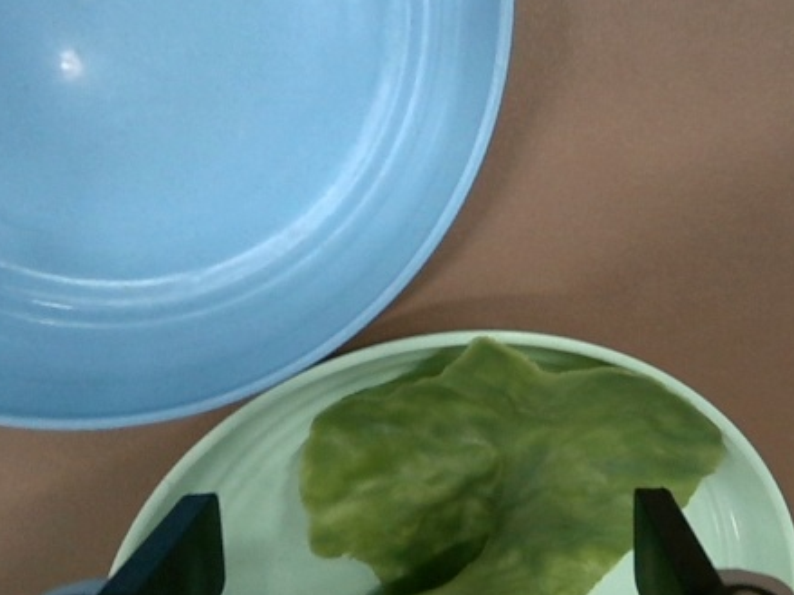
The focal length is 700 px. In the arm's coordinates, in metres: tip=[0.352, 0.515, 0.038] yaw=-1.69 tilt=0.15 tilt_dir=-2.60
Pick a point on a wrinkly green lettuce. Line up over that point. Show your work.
Wrinkly green lettuce: pixel (482, 478)
Spot straight below the gripper: (425, 434)
Gap right in the picture ≈ 0.015 m
Gap up in the picture ≈ -0.015 m
Picture right, in the arm's axes = (cos(yaw), sin(yaw)) = (cos(-1.69), sin(-1.69)) = (-0.119, -0.993)
Picture up, in the arm's axes = (-sin(yaw), cos(yaw)) = (0.993, -0.119)
Move = gap right · picture right + gap up · picture up = 0.015 · (-0.119, -0.993) + (-0.015) · (0.993, -0.119) = (-0.017, -0.013) m
Target = tip + move = (0.352, 0.515) + (-0.017, -0.013) = (0.335, 0.502) m
Length of the move = √((-0.017)² + (-0.013)²) = 0.021 m
Already lined up (within 0.02 m)? 0.021 ≥ 0.02, so no
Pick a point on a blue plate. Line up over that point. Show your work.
Blue plate: pixel (201, 38)
Spot straight below the gripper: (425, 434)
Gap right in the picture ≈ -0.052 m
Gap up in the picture ≈ 0.107 m
Picture right, in the arm's axes = (cos(yaw), sin(yaw)) = (cos(-1.69), sin(-1.69)) = (-0.119, -0.993)
Picture up, in the arm's axes = (-sin(yaw), cos(yaw)) = (0.993, -0.119)
Move = gap right · picture right + gap up · picture up = -0.052 · (-0.119, -0.993) + 0.107 · (0.993, -0.119) = (0.112, 0.039) m
Target = tip + move = (0.352, 0.515) + (0.112, 0.039) = (0.464, 0.554) m
Length of the move = √(0.112² + 0.039²) = 0.119 m
Already lined up (within 0.02 m)? 0.119 ≥ 0.02, so no
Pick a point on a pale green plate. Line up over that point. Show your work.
Pale green plate: pixel (284, 594)
Spot straight below the gripper: (425, 434)
Gap right in the picture ≈ -0.043 m
Gap up in the picture ≈ -0.052 m
Picture right, in the arm's axes = (cos(yaw), sin(yaw)) = (cos(-1.69), sin(-1.69)) = (-0.119, -0.993)
Picture up, in the arm's axes = (-sin(yaw), cos(yaw)) = (0.993, -0.119)
Move = gap right · picture right + gap up · picture up = -0.043 · (-0.119, -0.993) + (-0.052) · (0.993, -0.119) = (-0.047, 0.049) m
Target = tip + move = (0.352, 0.515) + (-0.047, 0.049) = (0.305, 0.564) m
Length of the move = √((-0.047)² + 0.049²) = 0.068 m
Already lined up (within 0.02 m)? 0.068 ≥ 0.02, so no
